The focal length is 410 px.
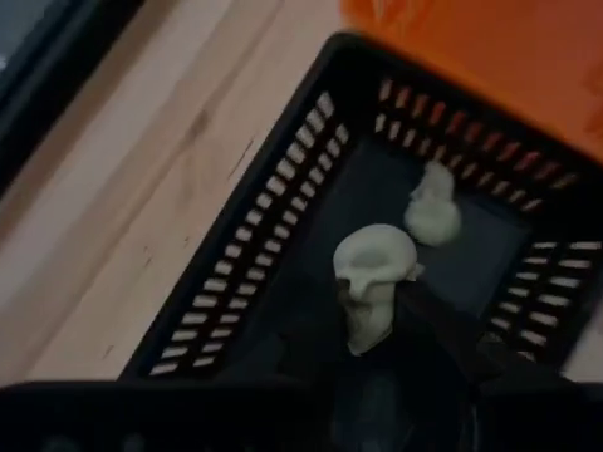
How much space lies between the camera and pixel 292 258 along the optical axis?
0.595 ft

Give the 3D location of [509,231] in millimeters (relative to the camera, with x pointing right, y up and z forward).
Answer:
(88, -2, 164)

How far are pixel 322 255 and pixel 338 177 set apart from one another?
0.035m

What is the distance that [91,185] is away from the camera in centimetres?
21.1

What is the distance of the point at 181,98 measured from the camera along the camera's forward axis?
0.206m

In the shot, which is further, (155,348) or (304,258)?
(304,258)

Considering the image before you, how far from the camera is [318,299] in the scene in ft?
0.583

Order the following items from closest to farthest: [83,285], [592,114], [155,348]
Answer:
[155,348], [592,114], [83,285]

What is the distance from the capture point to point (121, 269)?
0.201m

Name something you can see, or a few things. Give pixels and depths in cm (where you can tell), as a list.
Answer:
- black basket [248, 271]
- pale skull trinket [376, 266]: 10.5 cm

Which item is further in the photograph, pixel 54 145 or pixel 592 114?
pixel 54 145

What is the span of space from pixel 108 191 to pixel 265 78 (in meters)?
0.095

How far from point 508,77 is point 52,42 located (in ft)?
0.703

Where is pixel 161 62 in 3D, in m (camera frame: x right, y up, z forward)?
(-0.070, 0.082, 0.211)

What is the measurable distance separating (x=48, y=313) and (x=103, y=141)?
0.289 ft

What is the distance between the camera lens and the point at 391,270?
10.3 centimetres

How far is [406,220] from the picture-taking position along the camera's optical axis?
162 millimetres

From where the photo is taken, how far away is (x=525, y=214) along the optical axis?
159 millimetres
